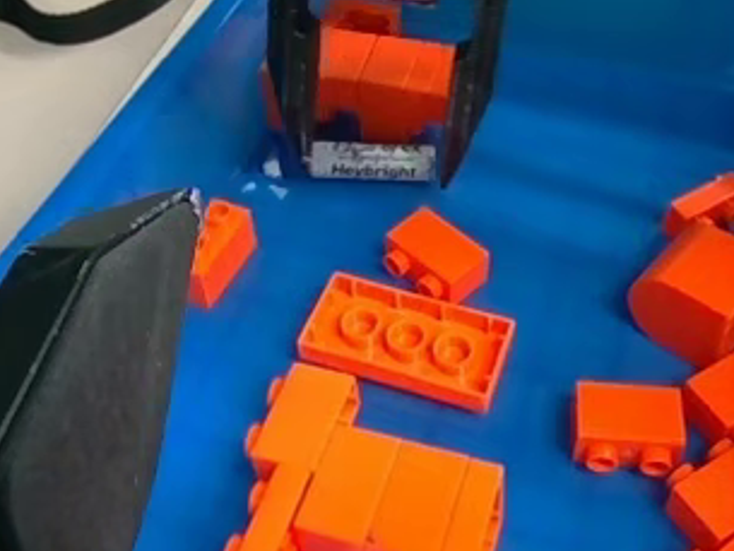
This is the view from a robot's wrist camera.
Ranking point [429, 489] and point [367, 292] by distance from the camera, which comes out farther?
Point [367, 292]
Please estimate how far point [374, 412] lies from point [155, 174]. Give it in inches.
3.8 inches
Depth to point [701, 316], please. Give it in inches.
10.4 inches
